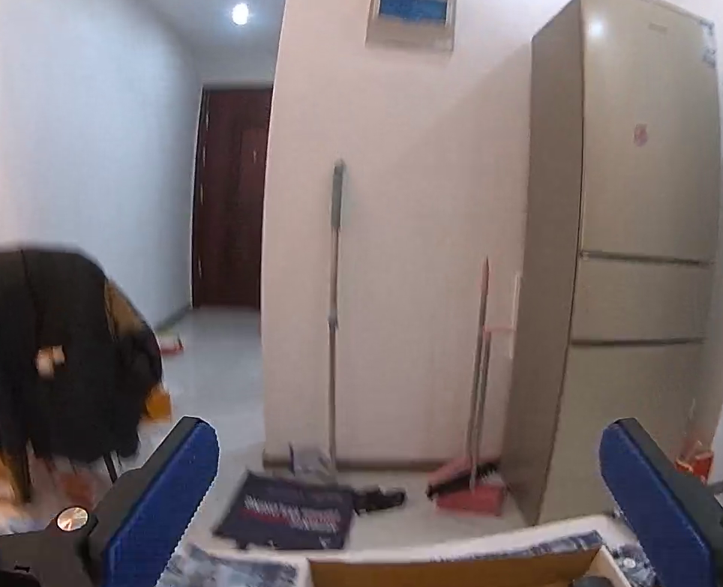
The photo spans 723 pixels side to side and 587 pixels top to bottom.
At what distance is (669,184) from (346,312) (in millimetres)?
1164

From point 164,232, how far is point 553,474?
3.428m

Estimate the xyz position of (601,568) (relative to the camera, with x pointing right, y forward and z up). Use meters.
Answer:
(0.186, 0.284, -0.224)

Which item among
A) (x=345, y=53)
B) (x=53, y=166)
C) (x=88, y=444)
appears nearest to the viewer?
(x=88, y=444)

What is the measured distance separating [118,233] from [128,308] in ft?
6.029

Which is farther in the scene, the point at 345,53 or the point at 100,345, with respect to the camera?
the point at 345,53

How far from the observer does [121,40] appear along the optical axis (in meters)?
2.376

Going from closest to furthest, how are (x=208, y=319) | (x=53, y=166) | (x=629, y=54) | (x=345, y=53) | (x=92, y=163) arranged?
1. (x=629, y=54)
2. (x=345, y=53)
3. (x=53, y=166)
4. (x=92, y=163)
5. (x=208, y=319)

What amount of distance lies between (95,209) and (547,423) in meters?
2.663

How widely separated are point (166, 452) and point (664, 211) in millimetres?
1393

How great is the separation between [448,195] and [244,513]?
52.55 inches

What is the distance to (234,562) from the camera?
1.103 ft

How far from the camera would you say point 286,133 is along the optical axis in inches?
61.45

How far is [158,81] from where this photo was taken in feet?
10.056

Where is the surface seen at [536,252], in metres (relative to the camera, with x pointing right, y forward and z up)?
(0.588, 1.472, 0.139)

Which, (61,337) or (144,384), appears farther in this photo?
(144,384)

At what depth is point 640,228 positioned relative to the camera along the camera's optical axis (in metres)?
1.120

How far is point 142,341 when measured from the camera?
1273 millimetres

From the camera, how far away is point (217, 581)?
30.3 centimetres

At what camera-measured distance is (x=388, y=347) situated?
65.92 inches

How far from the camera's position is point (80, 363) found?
1.151 meters

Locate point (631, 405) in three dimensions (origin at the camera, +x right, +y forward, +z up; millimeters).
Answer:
(823, 1218, -352)

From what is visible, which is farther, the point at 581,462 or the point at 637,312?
the point at 581,462
